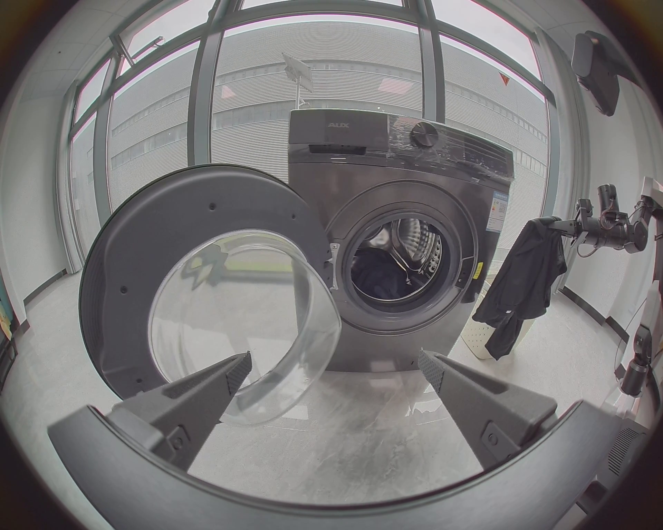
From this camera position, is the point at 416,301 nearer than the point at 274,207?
No

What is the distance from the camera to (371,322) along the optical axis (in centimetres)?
53.4

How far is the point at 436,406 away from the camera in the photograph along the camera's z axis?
19.28 inches

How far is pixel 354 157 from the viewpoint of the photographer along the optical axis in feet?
1.133

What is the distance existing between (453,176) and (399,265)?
0.419 metres

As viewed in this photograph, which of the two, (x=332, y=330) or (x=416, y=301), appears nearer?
(x=332, y=330)

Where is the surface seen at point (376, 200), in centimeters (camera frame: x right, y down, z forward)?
(10.3, -14.6, 39.0)

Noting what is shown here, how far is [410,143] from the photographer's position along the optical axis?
0.318 metres

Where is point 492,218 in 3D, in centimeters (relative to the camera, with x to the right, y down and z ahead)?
(43.8, -12.5, 37.6)

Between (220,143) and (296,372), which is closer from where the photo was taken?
(296,372)

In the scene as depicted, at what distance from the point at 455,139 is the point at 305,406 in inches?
35.02

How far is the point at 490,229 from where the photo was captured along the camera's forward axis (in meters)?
0.390

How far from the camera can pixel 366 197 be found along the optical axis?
1.265 ft

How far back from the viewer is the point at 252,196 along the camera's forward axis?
0.692 ft

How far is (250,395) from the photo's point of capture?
0.857 feet

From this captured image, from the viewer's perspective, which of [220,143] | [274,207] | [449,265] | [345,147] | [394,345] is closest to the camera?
[274,207]

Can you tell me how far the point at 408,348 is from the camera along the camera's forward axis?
578 mm

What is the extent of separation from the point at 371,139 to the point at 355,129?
3.9cm

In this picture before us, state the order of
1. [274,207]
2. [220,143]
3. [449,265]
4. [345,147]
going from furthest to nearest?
[220,143], [449,265], [345,147], [274,207]

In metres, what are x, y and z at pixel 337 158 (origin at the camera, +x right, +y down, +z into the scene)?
(0.014, -0.225, 0.349)

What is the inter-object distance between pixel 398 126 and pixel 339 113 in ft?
0.417

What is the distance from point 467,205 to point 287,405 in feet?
1.881

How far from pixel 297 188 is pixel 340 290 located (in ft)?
0.940
